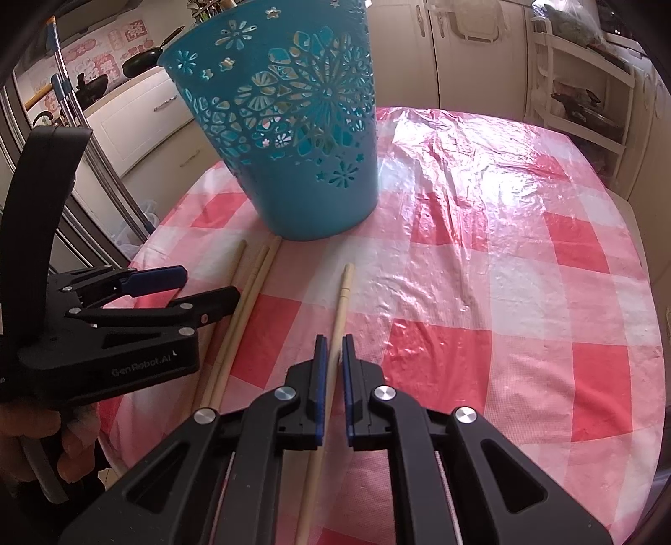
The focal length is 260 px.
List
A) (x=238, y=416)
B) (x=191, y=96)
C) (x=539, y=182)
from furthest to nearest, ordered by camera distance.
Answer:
(x=539, y=182) > (x=191, y=96) > (x=238, y=416)

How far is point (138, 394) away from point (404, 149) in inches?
12.80

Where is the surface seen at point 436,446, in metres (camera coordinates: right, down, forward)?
(0.032, 0.053, 0.065)

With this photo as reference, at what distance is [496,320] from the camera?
0.390 feet

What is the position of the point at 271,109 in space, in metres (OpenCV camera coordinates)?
(-0.031, -0.083, 0.103)

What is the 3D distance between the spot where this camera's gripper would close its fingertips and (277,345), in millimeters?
36

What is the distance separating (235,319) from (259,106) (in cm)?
12.3

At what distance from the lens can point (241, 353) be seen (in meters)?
0.142

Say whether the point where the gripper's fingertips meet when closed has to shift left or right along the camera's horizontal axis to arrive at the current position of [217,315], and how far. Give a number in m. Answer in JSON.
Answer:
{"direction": "left", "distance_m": 0.071}

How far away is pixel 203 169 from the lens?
3.789ft

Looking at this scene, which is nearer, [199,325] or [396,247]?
[199,325]

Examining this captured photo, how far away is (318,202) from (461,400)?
0.138 m

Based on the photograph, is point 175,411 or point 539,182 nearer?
point 175,411

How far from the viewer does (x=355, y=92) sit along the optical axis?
0.112 metres

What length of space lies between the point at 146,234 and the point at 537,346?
2.589 ft

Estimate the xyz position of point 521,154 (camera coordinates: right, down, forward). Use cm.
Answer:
(20.3, -13.8, 20.1)

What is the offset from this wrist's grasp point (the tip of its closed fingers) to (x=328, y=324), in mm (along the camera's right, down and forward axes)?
(-5, -12, 13)

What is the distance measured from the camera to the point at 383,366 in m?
0.121

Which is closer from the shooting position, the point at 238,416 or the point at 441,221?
the point at 238,416

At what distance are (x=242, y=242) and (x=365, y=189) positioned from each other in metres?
0.107

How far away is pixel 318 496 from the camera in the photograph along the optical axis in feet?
0.285

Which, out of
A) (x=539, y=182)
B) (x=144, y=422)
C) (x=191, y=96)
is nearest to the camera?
(x=191, y=96)

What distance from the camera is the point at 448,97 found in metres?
0.759

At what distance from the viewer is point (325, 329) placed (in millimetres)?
141

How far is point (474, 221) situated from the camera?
163 millimetres

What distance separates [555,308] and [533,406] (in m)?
0.061

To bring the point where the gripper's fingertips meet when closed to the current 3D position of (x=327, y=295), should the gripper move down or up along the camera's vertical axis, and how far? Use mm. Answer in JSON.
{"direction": "up", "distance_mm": 28}
